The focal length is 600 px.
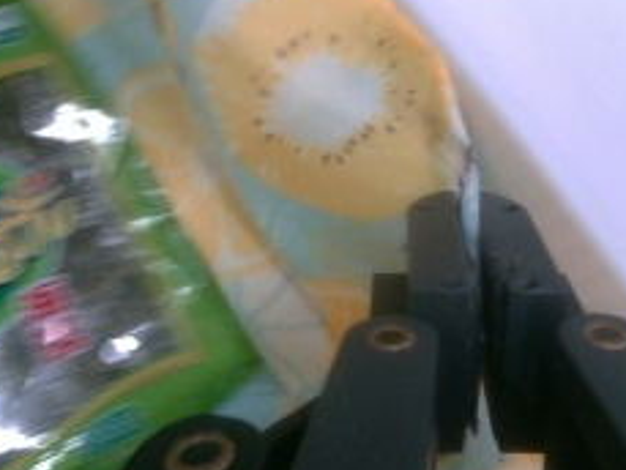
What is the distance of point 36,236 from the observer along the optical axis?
0.513 ft

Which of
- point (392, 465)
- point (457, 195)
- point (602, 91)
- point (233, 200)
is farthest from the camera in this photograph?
point (602, 91)

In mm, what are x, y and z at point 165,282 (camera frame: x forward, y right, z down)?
(153, -35, 11)

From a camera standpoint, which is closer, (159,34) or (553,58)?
(159,34)

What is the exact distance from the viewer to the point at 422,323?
0.239 feet

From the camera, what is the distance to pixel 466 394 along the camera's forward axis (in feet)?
0.254

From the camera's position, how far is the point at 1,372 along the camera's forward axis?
0.149m

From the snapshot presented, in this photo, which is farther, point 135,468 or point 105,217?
point 105,217

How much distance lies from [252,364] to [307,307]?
0.75 inches

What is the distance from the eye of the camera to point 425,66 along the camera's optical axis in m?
0.114

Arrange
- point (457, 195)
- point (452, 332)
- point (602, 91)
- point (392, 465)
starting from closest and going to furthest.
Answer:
point (392, 465) < point (452, 332) < point (457, 195) < point (602, 91)

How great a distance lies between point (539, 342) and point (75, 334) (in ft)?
0.373

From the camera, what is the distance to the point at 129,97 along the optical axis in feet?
0.524

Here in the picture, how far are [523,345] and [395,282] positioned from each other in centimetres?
2.1

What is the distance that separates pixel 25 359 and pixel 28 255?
2.5cm

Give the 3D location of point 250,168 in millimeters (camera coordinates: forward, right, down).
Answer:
(134, -13, -15)

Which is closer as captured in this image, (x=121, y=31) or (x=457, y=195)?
(x=457, y=195)

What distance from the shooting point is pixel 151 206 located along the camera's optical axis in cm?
15.6

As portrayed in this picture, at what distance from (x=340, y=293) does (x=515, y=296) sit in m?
0.053

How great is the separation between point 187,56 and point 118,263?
0.175ft

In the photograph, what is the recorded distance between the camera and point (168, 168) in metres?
0.154

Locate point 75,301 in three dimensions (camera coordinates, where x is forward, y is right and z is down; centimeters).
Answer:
(15.2, -5.6, 1.6)

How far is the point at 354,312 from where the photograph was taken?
0.397 ft
